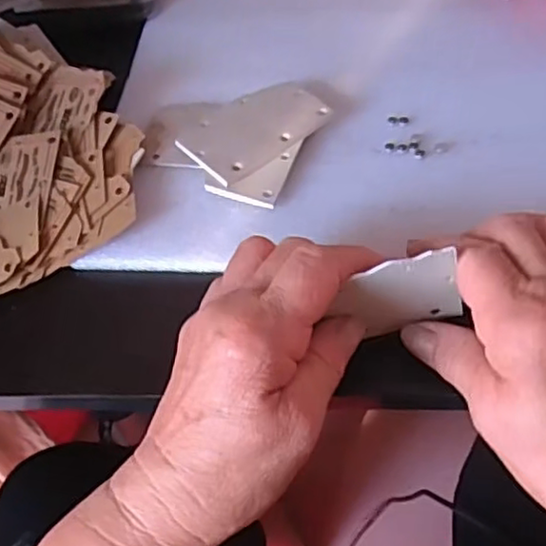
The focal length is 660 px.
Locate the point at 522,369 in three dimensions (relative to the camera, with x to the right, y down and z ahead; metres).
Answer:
(0.091, 0.035, 0.242)

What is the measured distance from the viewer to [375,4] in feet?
1.580

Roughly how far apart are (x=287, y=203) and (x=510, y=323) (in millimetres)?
154

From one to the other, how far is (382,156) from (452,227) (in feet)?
0.214

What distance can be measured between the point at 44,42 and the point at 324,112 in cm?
21.7

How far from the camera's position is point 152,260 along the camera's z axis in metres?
0.357

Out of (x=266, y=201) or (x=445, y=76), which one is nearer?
(x=266, y=201)

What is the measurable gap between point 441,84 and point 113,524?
1.056 ft

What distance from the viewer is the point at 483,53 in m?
0.434

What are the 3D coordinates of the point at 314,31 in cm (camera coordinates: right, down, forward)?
(2.9, -17.2, 46.8)

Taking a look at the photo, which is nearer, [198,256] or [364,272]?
[364,272]

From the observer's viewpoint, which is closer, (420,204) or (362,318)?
(362,318)

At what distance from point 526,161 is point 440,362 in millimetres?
147

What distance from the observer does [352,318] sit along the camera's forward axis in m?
0.298

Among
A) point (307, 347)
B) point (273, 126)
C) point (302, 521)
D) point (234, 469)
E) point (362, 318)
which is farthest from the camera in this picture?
point (302, 521)

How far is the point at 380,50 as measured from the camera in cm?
44.9

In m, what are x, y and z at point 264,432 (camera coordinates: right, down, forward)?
(-0.003, 0.058, 0.242)

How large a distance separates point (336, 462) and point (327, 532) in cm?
9.8

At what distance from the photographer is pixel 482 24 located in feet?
1.487

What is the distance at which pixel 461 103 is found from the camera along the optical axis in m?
0.407

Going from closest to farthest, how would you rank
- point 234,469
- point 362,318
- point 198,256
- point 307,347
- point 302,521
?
point 234,469
point 307,347
point 362,318
point 198,256
point 302,521

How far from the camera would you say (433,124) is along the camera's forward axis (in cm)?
39.8

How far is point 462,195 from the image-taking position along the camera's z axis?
0.362 metres
